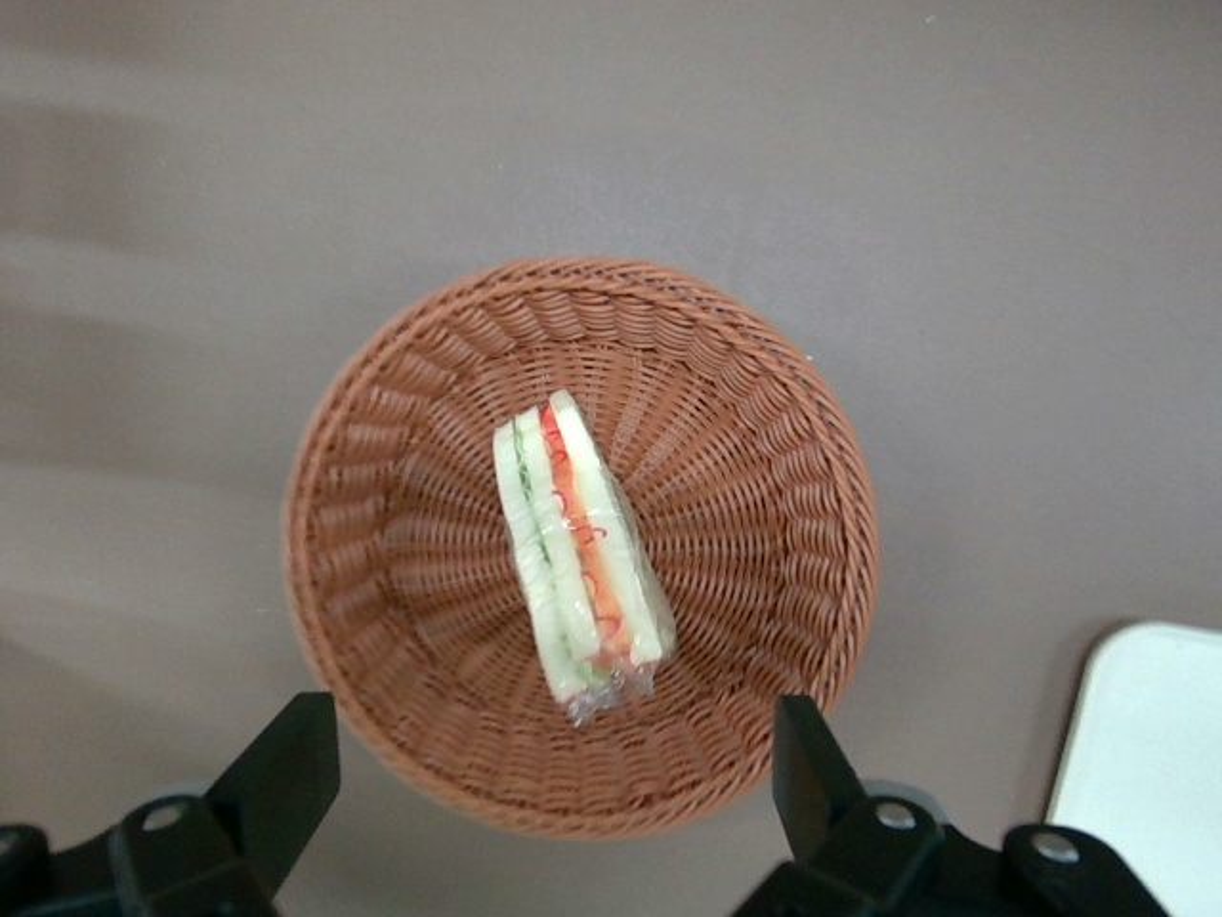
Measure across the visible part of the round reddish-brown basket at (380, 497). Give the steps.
Real size ≈ 28.5 cm
Opposite edges: (386, 754), (774, 333)
Size in the image = √((774 - 386)² + (754 - 333)²) = 573 px
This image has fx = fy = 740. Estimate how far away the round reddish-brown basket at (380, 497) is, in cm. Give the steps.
Distance from the camera = focal length × real size / size in the image = 740 × 28.5 / 573 = 36.8 cm
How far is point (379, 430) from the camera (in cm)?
37.8
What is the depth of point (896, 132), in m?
0.385
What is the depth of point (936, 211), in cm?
38.9
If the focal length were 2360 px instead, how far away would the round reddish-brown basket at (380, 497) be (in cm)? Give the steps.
Distance from the camera = focal length × real size / size in the image = 2360 × 28.5 / 573 = 117.4 cm
